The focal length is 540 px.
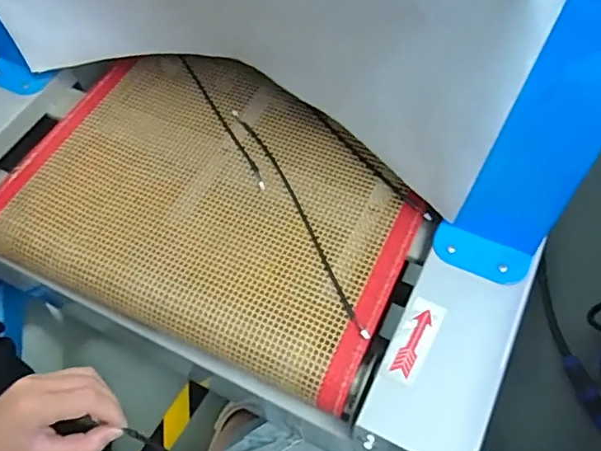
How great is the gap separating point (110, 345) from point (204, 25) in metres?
0.74

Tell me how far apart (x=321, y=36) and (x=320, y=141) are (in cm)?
14.0

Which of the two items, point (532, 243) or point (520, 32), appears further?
point (532, 243)

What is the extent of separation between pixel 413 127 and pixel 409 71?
0.173 feet

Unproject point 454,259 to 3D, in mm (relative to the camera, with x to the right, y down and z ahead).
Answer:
(130, 28, 455)

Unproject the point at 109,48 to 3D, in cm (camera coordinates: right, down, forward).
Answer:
(-19.4, -17.9, 54.5)

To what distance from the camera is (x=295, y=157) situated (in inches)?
21.17

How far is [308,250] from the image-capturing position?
48.6 cm

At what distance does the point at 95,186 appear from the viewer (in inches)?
21.39

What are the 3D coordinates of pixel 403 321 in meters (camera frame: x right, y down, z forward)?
(0.082, 0.077, 0.431)

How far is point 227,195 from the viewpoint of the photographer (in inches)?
20.56

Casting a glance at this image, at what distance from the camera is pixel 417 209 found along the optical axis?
494mm

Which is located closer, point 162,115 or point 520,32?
point 520,32

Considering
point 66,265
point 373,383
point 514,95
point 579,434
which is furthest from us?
point 579,434

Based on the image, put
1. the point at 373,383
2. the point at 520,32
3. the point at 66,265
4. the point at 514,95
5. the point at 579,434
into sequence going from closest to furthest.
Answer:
the point at 520,32 < the point at 514,95 < the point at 373,383 < the point at 66,265 < the point at 579,434

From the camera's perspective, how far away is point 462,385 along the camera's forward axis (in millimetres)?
402

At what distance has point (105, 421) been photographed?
375 millimetres

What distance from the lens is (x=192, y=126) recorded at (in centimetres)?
56.5

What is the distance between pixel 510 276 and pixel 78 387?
13.43 inches

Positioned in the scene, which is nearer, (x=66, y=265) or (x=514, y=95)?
(x=514, y=95)

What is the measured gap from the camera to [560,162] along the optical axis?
362mm

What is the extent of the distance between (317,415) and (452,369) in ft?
0.42

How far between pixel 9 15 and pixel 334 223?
0.39m
